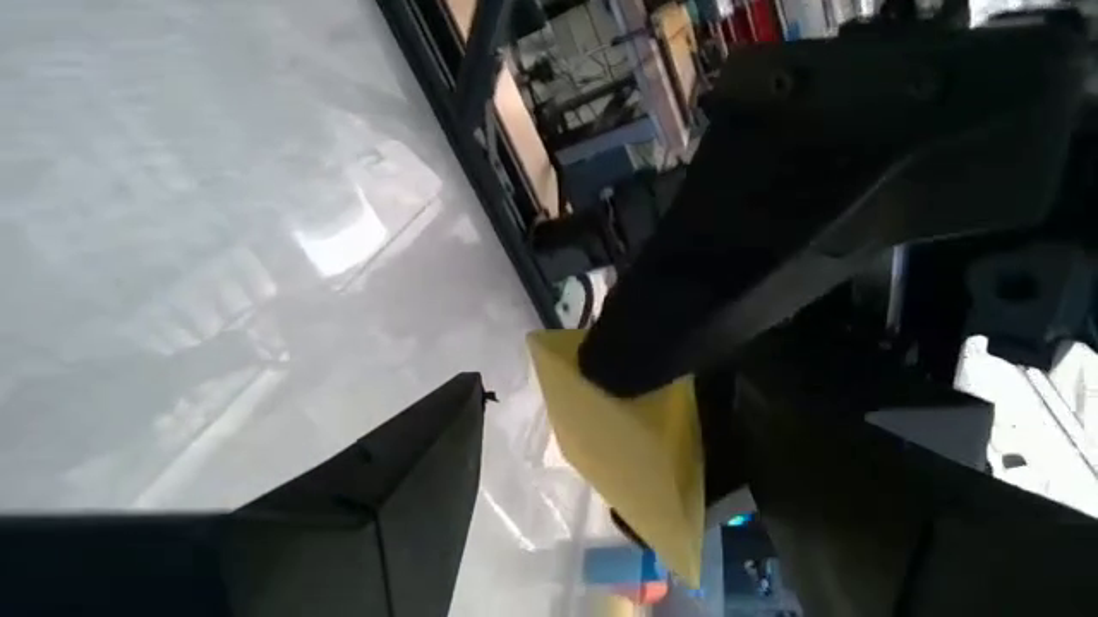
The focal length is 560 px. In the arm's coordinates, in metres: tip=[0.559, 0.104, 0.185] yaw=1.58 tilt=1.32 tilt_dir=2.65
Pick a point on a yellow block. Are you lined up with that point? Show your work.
Yellow block: pixel (630, 437)
Going straight down, the gripper lands at: (602, 405)
Offset right in the picture ≈ -0.006 m, after correcting for the viewing angle (in raw pixels, the point is right of the landing spot)
Offset up in the picture ≈ -0.011 m
Picture right, in the arm's axes = (cos(yaw), sin(yaw)) = (cos(1.58), sin(1.58)) = (-0.009, 1.000)
Picture up, in the arm's axes = (-sin(yaw), cos(yaw)) = (-1.000, -0.009)
Move = offset right · picture right + offset up · picture up = -0.006 · (-0.009, 1.000) + (-0.011) · (-1.000, -0.009) = (0.011, -0.006) m
Target = tip + move = (0.559, 0.104) + (0.011, -0.006) = (0.570, 0.098) m
Distance to move = √(0.011² + (-0.006)²) = 0.013 m
Lined up (within 0.02 m)? 0.013 < 0.02, so yes
